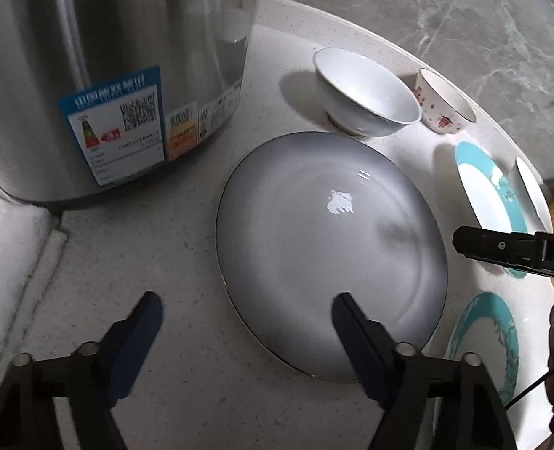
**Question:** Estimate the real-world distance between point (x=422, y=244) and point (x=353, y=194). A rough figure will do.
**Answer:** 0.09 m

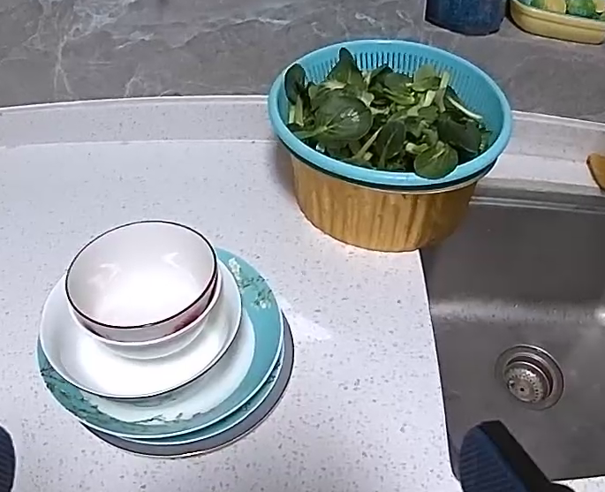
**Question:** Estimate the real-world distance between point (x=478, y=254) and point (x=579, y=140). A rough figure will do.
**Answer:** 0.25 m

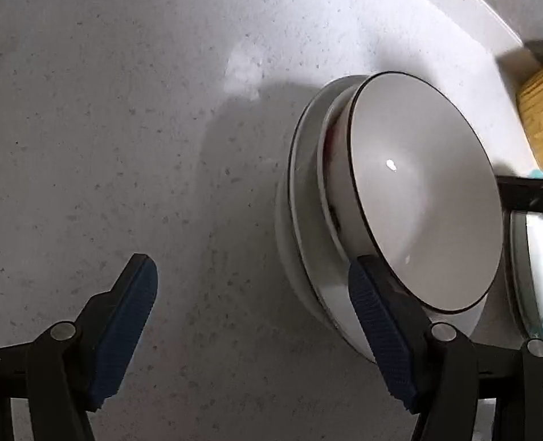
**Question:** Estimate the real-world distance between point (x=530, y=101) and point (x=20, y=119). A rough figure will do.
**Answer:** 0.80 m

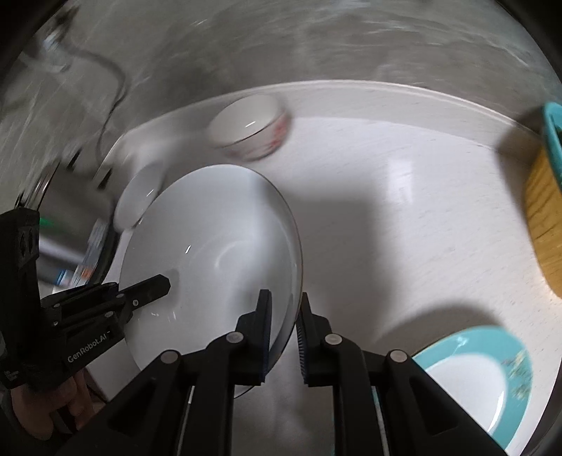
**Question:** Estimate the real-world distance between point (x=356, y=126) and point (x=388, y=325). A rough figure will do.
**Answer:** 0.26 m

